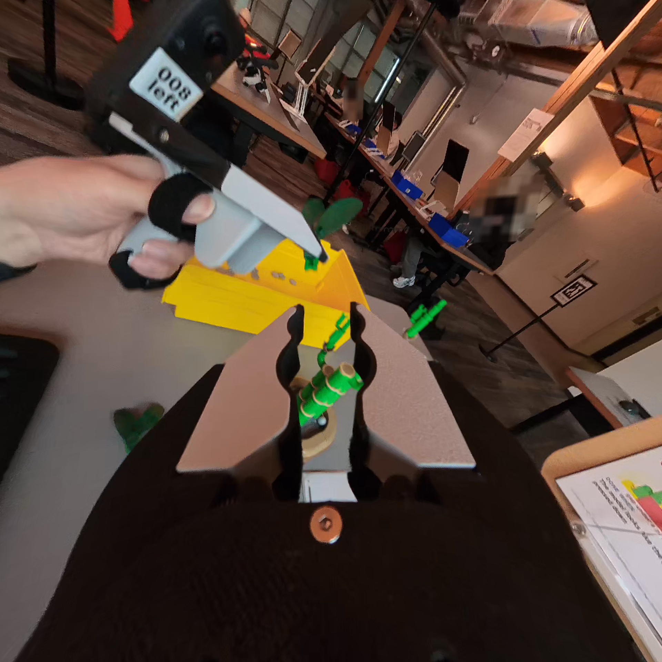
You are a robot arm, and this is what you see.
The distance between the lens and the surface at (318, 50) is 59.8 in.
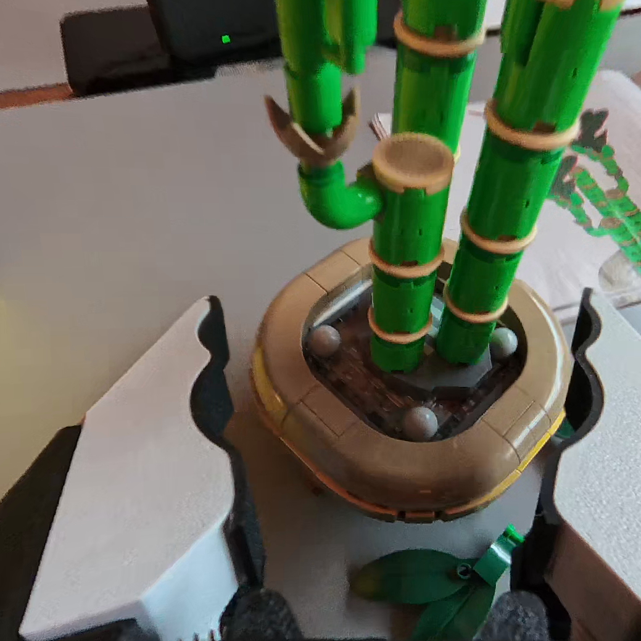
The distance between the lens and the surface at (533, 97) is 3.1 in.
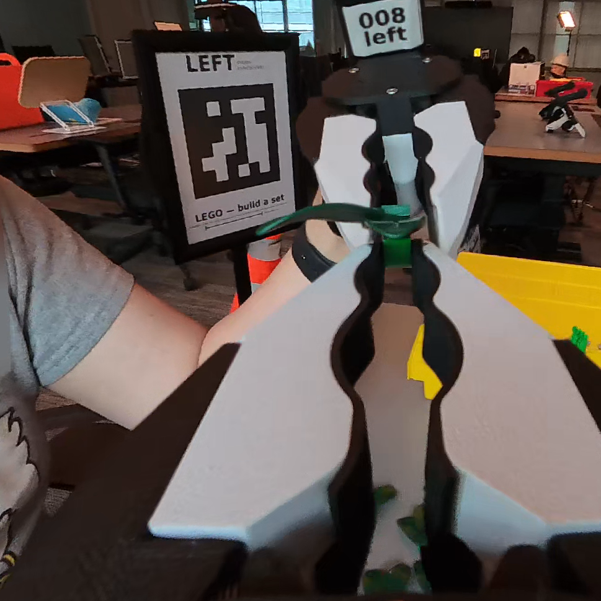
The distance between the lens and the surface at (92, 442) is 26.6 in.
